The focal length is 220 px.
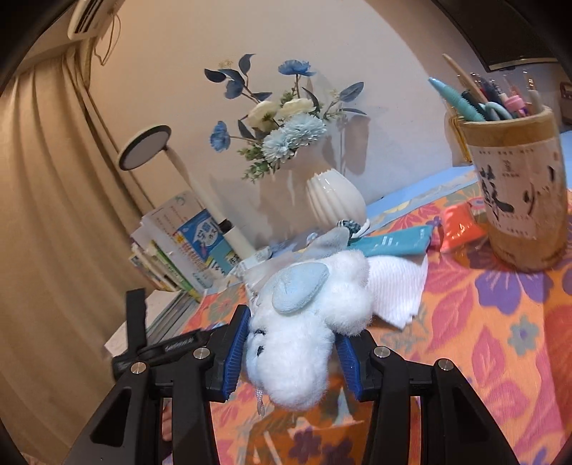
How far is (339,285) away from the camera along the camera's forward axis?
97mm

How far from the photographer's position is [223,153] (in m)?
0.53

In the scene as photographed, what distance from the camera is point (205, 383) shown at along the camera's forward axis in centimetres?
6.4

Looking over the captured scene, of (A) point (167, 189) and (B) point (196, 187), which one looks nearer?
(B) point (196, 187)

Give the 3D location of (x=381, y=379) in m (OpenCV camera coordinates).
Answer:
(0.033, 0.044, 0.064)

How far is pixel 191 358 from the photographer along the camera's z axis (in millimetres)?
71

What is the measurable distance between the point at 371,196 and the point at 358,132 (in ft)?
0.48

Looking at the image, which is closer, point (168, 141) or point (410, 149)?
point (410, 149)

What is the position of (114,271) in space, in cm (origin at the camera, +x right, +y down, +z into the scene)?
(-63.4, 6.4, 63.0)

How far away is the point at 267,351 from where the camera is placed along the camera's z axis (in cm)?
8.4

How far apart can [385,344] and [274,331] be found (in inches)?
4.68

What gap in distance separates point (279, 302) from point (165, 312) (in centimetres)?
54.4

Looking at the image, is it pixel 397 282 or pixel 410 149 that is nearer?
pixel 397 282

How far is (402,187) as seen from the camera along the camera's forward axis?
0.41 m

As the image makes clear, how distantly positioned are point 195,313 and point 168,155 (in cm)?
42.5

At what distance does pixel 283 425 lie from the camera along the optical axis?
0.14m

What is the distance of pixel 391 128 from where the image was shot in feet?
1.15
